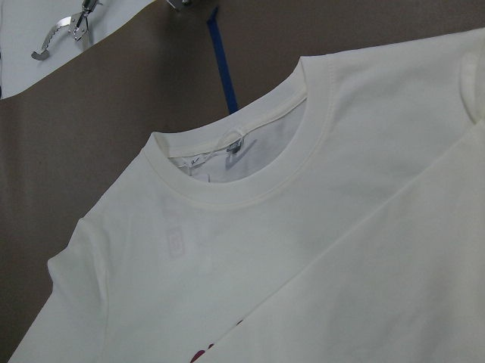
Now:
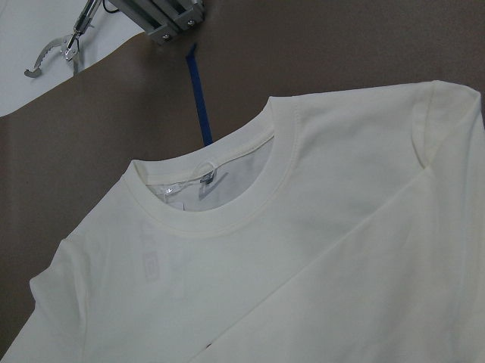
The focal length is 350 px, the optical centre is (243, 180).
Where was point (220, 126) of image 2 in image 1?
[246, 92]
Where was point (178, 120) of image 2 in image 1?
[200, 88]
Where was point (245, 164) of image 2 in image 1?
[275, 130]
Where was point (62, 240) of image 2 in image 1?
[80, 219]
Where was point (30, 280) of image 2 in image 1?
[48, 261]
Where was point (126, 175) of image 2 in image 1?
[146, 148]
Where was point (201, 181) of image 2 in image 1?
[228, 151]
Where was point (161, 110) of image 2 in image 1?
[181, 79]
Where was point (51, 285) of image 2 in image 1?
[70, 266]
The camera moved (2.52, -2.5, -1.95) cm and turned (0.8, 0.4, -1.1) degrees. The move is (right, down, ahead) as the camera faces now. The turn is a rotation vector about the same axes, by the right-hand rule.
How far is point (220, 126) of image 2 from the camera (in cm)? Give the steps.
In image 1: (246, 92)
Lens distortion: small
Without the rotation = (246, 92) rotated by (-0.8, -0.4, 1.1) degrees = (245, 97)
Shift in y = 97 - 126 = -29 px
Pixels from centre = 97 - 180 = -83 px
Depth = (focal length * move down - pixels from centre * move ahead) / shift = (350 * (-2.5) - (-83) * (-1.95)) / (-29) = (-875 - 161.85) / (-29) = -1036.85 / (-29) = 35.8 cm
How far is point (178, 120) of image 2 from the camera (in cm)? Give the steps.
In image 1: (200, 88)
Lens distortion: small
Without the rotation = (200, 88) rotated by (-0.8, -0.4, 1.1) degrees = (199, 92)
Shift in y = 92 - 120 = -28 px
Pixels from centre = 92 - 180 = -88 px
Depth = (focal length * move down - pixels from centre * move ahead) / shift = (350 * (-2.5) - (-88) * (-1.95)) / (-28) = (-875 - 171.6) / (-28) = -1046.6 / (-28) = 37.4 cm
